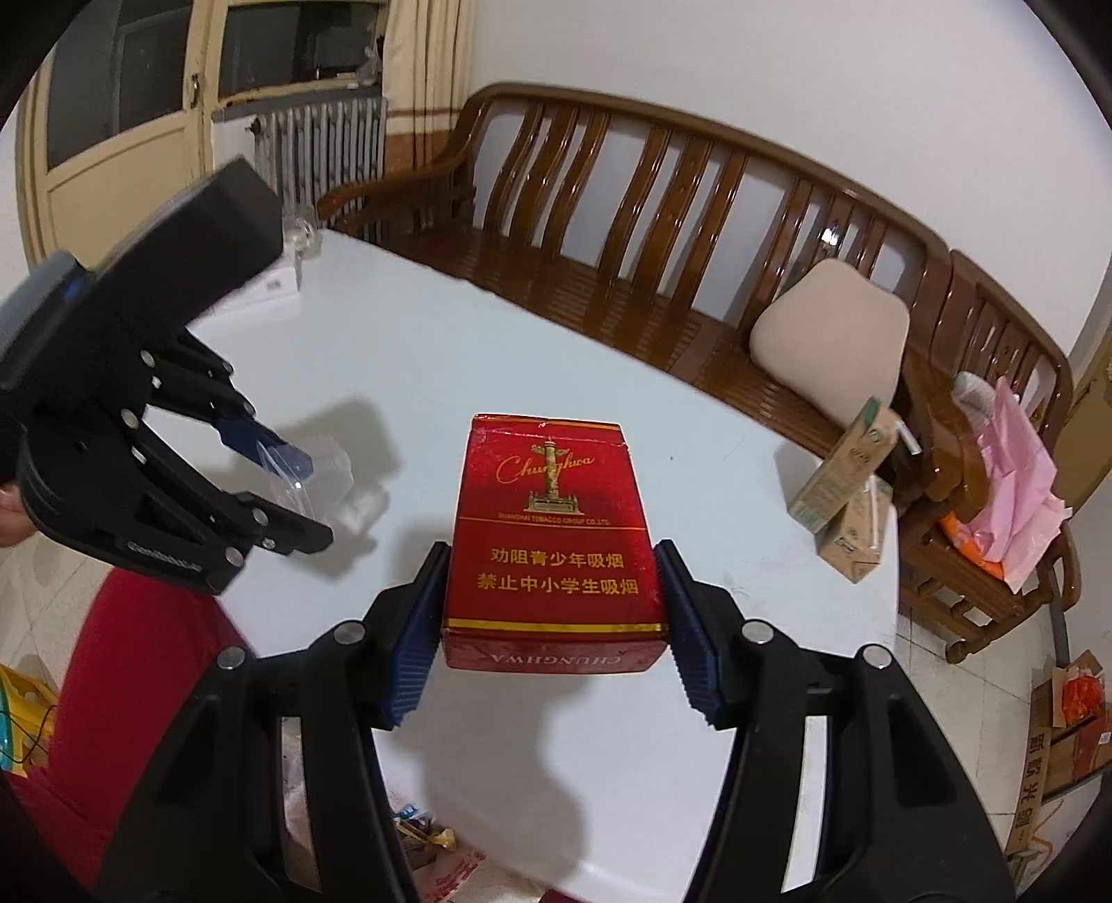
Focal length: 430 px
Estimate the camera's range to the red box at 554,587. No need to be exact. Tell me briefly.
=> Looking through the camera, the red box at 554,587 is about 10 cm away.
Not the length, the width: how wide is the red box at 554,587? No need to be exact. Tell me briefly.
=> The width across the red box at 554,587 works out to 5 cm.
